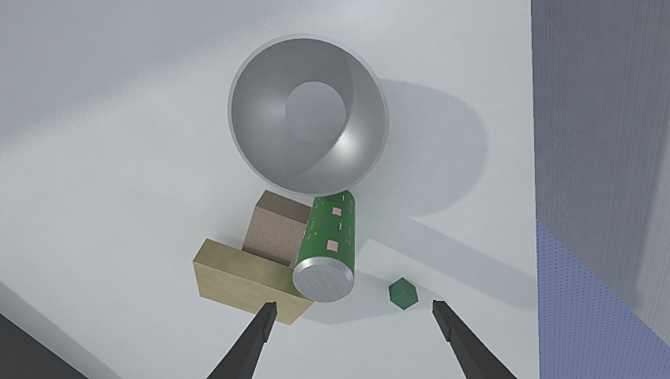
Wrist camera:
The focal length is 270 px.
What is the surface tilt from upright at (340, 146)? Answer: 48°
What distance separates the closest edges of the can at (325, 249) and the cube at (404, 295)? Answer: 5.2 inches
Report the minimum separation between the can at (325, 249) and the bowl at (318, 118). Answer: 0.6 inches
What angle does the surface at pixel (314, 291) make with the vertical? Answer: 90°
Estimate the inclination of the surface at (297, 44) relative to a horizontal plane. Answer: 67°
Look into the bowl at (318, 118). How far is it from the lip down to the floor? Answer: 2.0 inches
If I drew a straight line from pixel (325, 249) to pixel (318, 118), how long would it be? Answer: 5.6 inches
